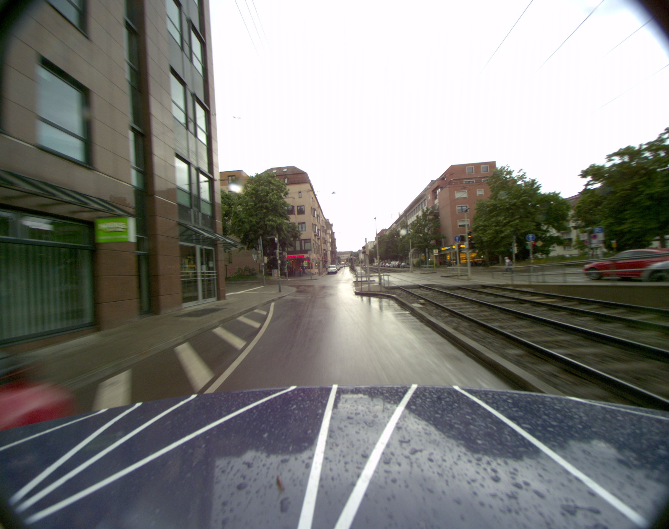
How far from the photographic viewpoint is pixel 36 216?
4661 mm

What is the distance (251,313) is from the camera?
898cm

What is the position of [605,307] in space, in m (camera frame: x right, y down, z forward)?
(9.13, 1.36, 7.96)

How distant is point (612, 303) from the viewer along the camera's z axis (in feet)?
25.4

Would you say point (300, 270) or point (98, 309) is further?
point (300, 270)

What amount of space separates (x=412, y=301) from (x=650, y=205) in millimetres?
21374

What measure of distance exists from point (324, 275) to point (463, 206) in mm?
29391

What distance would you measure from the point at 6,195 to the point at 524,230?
4040cm

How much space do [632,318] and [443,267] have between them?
45.7 metres

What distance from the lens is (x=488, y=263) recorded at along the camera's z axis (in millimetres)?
37286

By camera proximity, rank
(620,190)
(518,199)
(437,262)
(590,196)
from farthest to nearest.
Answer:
(437,262) > (518,199) > (590,196) > (620,190)

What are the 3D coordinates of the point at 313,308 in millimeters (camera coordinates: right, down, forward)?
(-938, 1729, 9879)

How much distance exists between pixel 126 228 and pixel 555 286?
17.4 meters

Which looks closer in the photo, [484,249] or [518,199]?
[518,199]

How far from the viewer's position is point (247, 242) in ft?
120

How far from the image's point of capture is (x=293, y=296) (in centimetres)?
1454

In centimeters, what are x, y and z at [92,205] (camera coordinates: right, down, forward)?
(-596, -151, 576)

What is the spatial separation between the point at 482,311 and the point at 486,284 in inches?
367

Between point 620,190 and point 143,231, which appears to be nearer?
point 143,231

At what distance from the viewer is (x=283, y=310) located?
9498 mm

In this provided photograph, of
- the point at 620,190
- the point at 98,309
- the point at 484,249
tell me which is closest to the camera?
the point at 98,309

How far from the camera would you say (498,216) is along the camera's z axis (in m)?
34.2

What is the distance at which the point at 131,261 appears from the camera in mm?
6622
